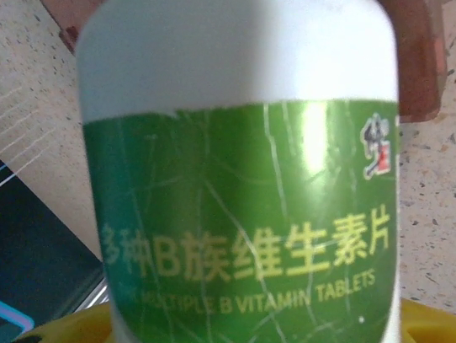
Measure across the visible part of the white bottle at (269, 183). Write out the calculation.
Physical size: about 4.9 cm
Edge pixels: (92, 185), (397, 182)
Apparent size = sqrt((397 - 92)^2 + (185 - 182)^2) = 305 px
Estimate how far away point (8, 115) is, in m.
0.29
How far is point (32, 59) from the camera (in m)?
0.19
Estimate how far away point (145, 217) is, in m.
0.04
